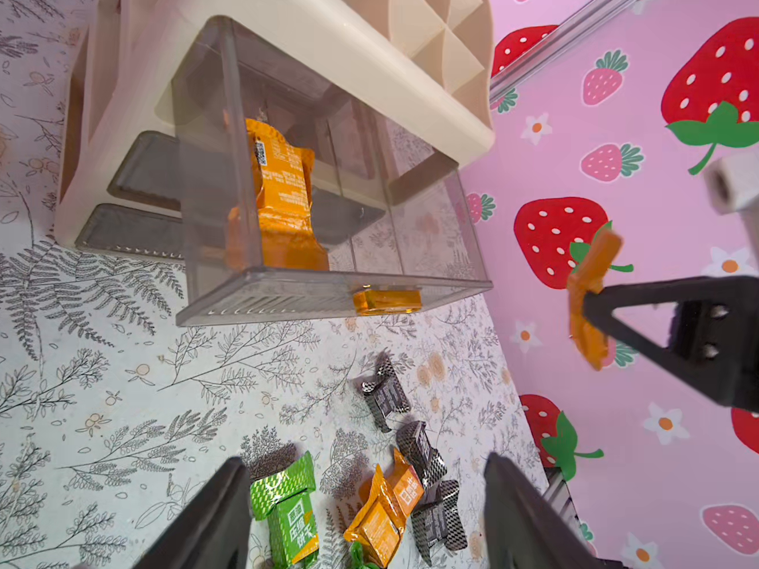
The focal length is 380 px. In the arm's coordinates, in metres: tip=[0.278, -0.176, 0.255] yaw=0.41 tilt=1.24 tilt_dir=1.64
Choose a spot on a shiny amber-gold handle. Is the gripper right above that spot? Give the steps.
Shiny amber-gold handle: at (385, 303)
Spot straight below the gripper: (98, 520)
Gap right in the picture ≈ 0.062 m
Gap up in the picture ≈ 0.090 m
Picture right, in the arm's axes = (cos(yaw), sin(yaw)) = (cos(0.41), sin(0.41)) = (0.917, 0.399)
Picture up, in the arm's axes = (-sin(yaw), cos(yaw)) = (-0.399, 0.917)
Move = gap right × picture right + gap up × picture up = 0.062 × (0.917, 0.399) + 0.090 × (-0.399, 0.917) = (0.021, 0.107) m
Target = tip + move = (0.278, -0.176) + (0.021, 0.107) = (0.299, -0.069) m
Distance to move = √(0.021² + 0.107²) = 0.109 m
Lined up (within 0.02 m)? 0.109 ≥ 0.02, so no
